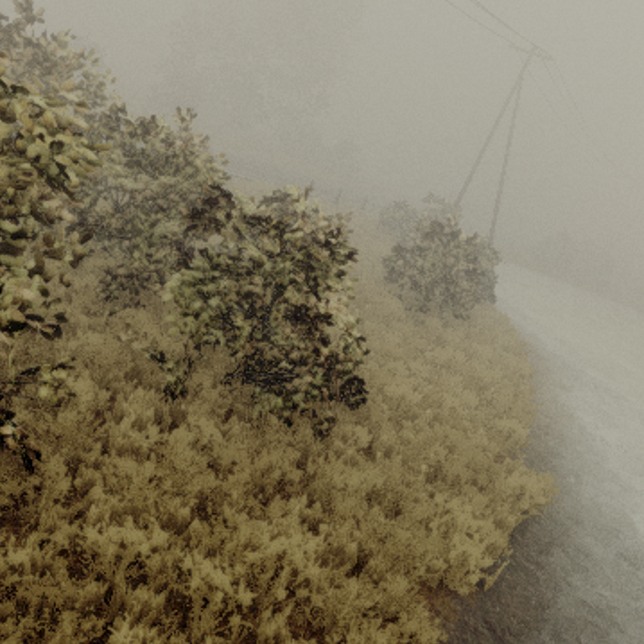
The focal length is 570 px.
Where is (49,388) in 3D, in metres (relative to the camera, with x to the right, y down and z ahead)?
(-2.76, 0.68, 6.33)

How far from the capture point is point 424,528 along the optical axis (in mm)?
6743

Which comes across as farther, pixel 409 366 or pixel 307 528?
pixel 409 366

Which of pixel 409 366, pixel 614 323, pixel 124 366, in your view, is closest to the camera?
pixel 124 366

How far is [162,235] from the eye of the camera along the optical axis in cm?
901

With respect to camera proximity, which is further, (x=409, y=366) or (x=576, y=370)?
(x=576, y=370)

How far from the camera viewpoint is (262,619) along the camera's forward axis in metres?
5.01

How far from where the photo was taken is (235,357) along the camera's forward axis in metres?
7.00

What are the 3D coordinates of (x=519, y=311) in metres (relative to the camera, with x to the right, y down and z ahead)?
(9.13, -0.49, 25.43)

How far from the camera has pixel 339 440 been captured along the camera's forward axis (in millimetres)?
8138

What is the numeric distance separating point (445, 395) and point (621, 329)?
29.5 meters

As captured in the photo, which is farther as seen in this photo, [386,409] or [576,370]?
[576,370]

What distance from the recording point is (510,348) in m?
15.8

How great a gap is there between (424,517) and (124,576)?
3.42 metres

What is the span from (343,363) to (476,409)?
4662 mm

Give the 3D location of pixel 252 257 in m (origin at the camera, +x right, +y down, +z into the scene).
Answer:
(-0.80, -0.78, 7.04)

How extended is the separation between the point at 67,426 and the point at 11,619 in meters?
1.96

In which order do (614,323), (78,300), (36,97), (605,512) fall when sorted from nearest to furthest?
(36,97), (78,300), (605,512), (614,323)

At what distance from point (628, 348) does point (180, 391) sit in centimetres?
2773

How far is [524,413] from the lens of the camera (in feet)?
35.8

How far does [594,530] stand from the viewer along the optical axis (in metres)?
8.84

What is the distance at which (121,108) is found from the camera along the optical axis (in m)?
9.48
